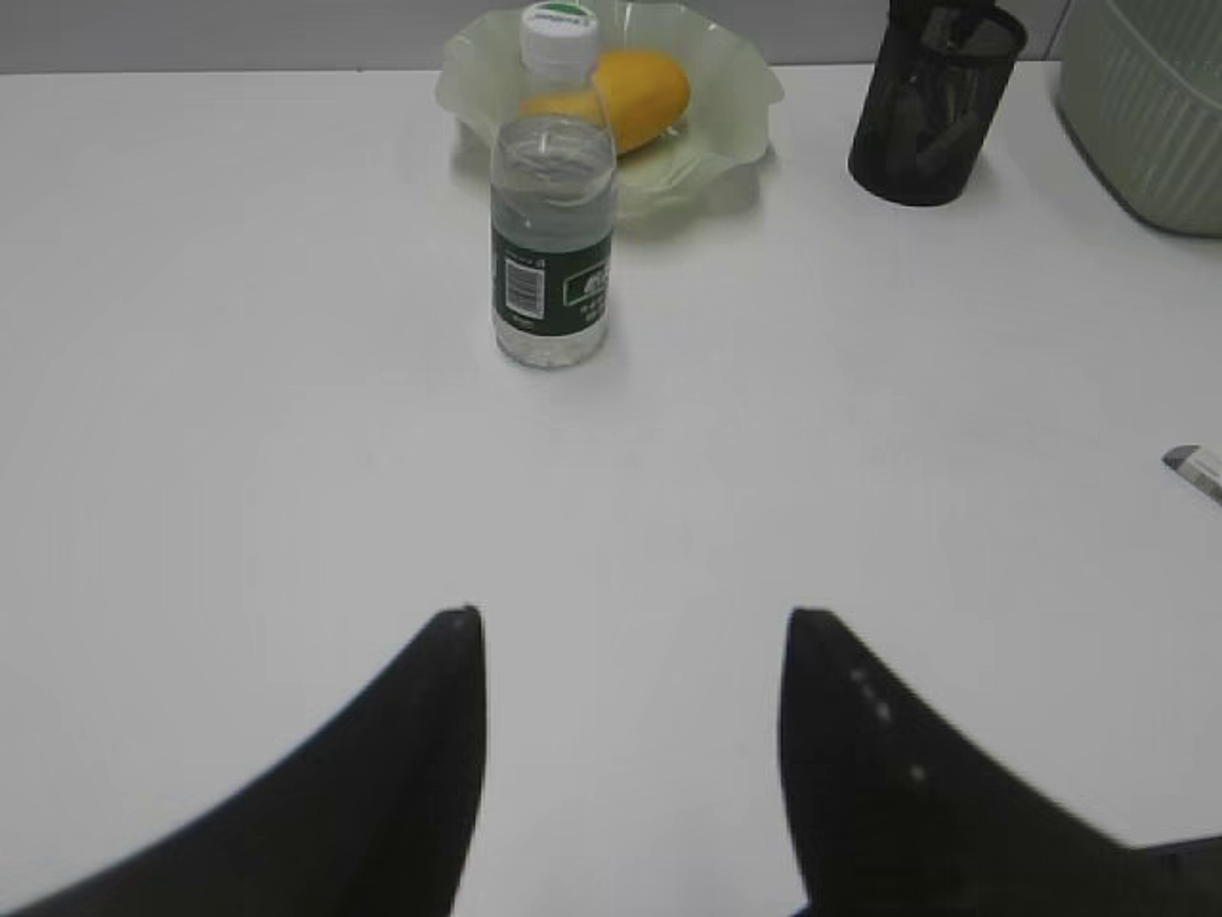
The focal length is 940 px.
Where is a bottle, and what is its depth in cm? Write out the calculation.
Location: (554, 151)
Edges: (493, 185), (615, 185)
Span in pixels = 615 − 493 = 122 px
Actual span ≈ 5.2 cm
Depth = focal length × actual span ÷ span in pixels = 940 × 5.2 ÷ 122 = 40.1 cm
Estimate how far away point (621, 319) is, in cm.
49.8
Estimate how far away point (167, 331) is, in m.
0.469
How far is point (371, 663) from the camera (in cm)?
35.6
